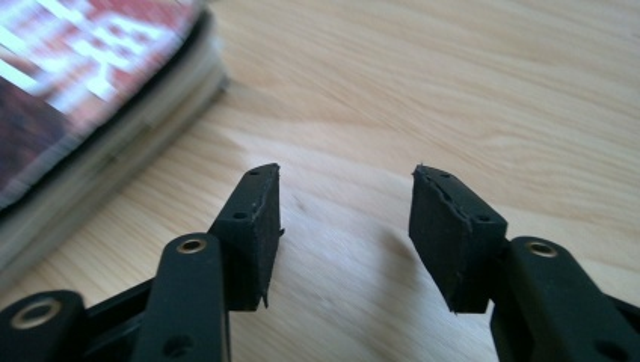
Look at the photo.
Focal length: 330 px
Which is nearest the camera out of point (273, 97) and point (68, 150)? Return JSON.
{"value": "point (68, 150)"}
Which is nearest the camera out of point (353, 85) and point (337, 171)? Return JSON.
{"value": "point (337, 171)"}
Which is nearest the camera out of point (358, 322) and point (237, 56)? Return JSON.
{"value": "point (358, 322)"}
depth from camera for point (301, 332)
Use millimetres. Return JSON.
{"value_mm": 95}
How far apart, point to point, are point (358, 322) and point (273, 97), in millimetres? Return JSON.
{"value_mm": 99}
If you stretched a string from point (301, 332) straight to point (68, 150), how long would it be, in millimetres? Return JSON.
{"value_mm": 86}
